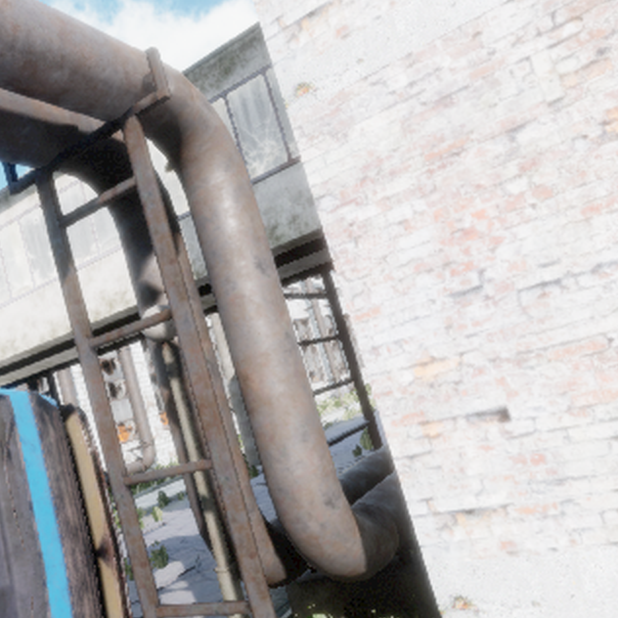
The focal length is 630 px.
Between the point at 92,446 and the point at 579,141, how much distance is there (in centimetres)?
494

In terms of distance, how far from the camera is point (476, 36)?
13.2 feet

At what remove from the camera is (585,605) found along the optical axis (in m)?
3.87

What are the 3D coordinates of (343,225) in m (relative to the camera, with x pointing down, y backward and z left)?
(-0.57, -4.41, -0.21)

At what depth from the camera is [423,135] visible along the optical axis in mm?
4168

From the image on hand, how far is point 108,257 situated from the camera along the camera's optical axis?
10.5m

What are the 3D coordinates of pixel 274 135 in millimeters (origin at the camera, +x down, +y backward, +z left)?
(-3560, -13010, 783)

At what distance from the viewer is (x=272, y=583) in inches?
224

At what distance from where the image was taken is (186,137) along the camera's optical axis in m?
5.09

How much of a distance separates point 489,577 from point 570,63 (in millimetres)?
3097

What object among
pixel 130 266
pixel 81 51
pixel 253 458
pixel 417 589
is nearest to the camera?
pixel 81 51

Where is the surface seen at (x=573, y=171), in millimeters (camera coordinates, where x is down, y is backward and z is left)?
(-778, -3832, -1467)

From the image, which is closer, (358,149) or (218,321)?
(358,149)

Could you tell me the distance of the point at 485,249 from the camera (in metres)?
4.04

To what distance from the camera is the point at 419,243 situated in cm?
420

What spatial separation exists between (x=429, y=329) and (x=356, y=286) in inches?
22.1

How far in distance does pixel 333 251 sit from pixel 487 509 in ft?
6.34

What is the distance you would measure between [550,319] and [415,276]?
0.83m

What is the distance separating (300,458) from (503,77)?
303 cm

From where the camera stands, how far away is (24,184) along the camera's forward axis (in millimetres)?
4986

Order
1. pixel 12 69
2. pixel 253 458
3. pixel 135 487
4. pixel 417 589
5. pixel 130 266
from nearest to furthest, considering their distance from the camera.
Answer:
pixel 12 69 < pixel 130 266 < pixel 417 589 < pixel 253 458 < pixel 135 487

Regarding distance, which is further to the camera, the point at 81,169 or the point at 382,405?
the point at 81,169

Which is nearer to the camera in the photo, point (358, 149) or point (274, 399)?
point (358, 149)
